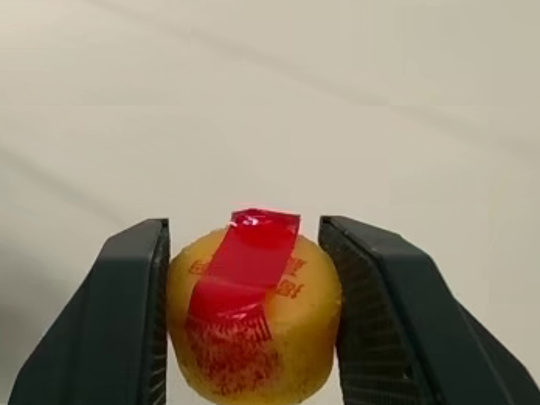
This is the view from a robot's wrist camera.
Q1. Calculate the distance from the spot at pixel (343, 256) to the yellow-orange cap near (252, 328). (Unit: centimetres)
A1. 1.7 centimetres

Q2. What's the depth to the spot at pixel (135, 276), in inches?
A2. 2.9 inches

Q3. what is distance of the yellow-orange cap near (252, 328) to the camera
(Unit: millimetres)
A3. 81 millimetres

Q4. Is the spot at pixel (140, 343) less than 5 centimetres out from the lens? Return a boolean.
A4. false

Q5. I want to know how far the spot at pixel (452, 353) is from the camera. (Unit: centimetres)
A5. 6.8 centimetres

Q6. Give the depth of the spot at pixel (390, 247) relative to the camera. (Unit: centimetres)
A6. 8.4 centimetres

